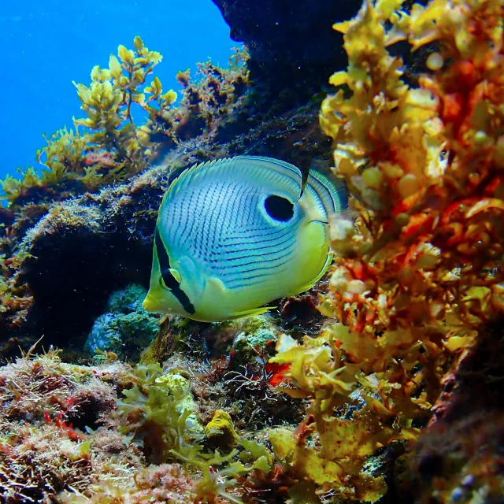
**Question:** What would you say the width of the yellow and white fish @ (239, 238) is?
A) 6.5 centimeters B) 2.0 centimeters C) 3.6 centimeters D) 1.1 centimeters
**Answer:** A) 6.5 centimeters

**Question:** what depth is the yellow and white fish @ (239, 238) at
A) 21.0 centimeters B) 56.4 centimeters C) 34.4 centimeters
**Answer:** A) 21.0 centimeters

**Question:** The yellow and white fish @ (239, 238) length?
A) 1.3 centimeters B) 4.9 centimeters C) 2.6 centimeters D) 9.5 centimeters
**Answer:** D) 9.5 centimeters

